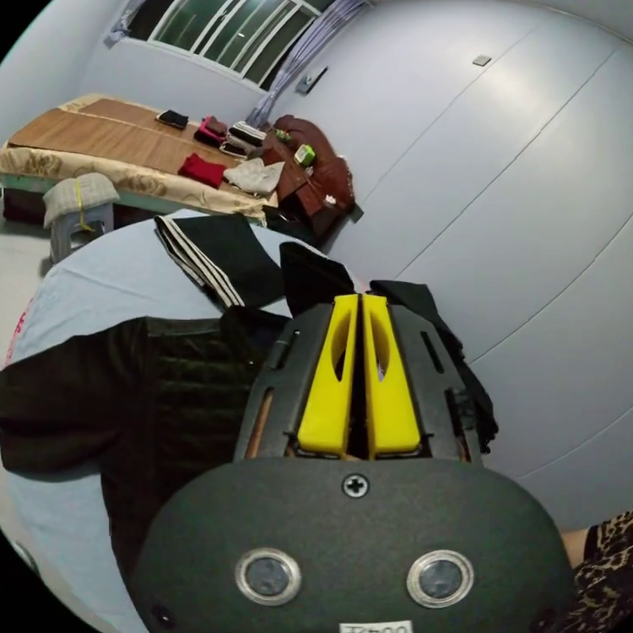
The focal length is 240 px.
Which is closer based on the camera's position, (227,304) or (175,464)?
(175,464)

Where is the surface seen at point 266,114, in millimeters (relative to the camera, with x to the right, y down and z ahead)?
(-769, -2597, 2401)

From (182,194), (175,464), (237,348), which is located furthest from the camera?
(182,194)

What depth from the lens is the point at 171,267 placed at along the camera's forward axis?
46.9cm

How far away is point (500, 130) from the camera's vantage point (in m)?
0.642

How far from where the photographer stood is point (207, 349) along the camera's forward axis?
0.401 metres

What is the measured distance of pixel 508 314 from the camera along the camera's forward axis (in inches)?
27.27

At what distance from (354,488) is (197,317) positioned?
458 mm

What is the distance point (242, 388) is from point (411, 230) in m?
1.017

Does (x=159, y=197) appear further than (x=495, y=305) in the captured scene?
Yes

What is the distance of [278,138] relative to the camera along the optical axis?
1941mm

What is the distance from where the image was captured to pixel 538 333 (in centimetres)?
59.8

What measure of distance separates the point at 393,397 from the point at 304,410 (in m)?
0.029

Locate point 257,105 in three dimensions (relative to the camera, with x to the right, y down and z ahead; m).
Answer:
(-0.874, -2.647, 2.281)

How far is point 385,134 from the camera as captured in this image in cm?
114.5

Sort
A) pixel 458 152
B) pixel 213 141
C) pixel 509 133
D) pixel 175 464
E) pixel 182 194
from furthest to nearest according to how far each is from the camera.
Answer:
pixel 213 141 > pixel 182 194 > pixel 458 152 > pixel 509 133 > pixel 175 464

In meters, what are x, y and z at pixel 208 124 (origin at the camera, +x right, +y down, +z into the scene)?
(-1.011, -1.602, 1.534)

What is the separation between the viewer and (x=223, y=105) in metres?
2.105

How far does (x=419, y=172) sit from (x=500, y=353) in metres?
0.943

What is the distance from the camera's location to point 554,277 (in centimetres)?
55.0

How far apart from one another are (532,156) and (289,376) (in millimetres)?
1195

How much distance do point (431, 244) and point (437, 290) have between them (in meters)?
0.218
